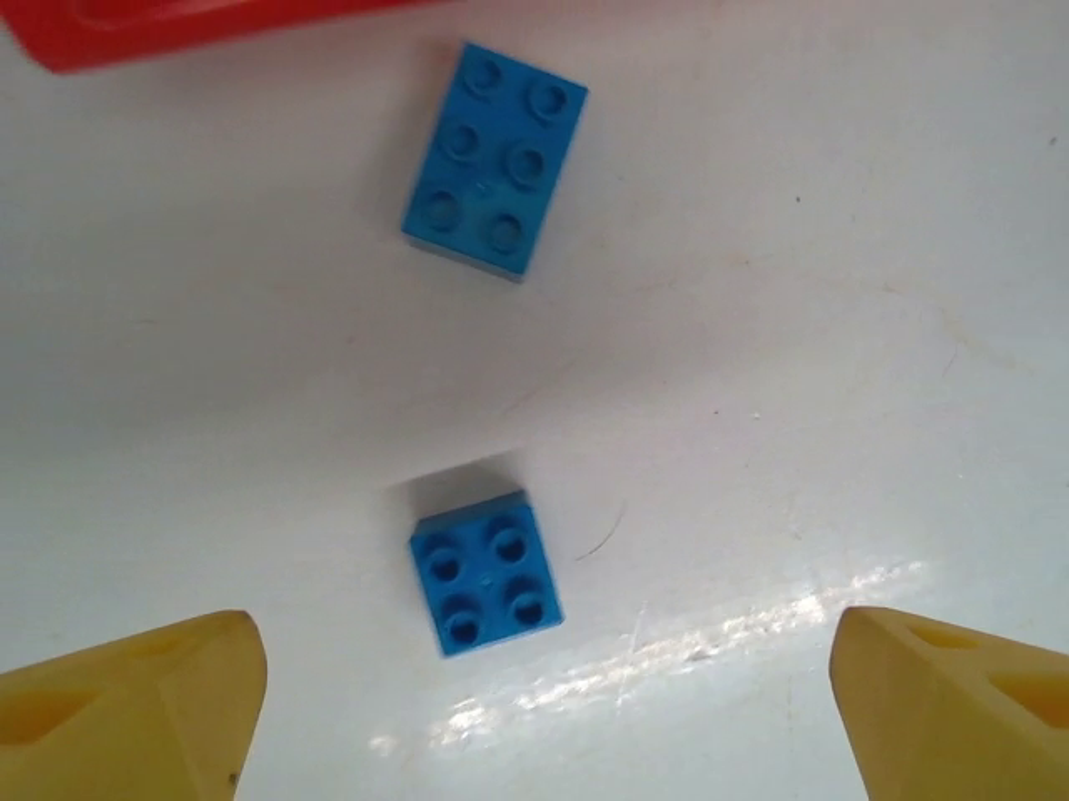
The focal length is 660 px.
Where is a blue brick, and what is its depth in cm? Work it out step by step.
Pixel: (510, 115)
Edge pixels: (459, 257), (527, 65)
Size in pixels = sqrt((527 - 459)^2 + (257 - 65)^2) = 204 px
Physical size: about 4.8 cm
Distance = focal length * physical size / size in pixels = 660 * 4.8 / 204 = 15.5 cm
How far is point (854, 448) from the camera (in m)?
0.186
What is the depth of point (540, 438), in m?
0.179
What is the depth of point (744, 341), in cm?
18.2
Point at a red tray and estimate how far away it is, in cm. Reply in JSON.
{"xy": [72, 34], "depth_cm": 13.0}
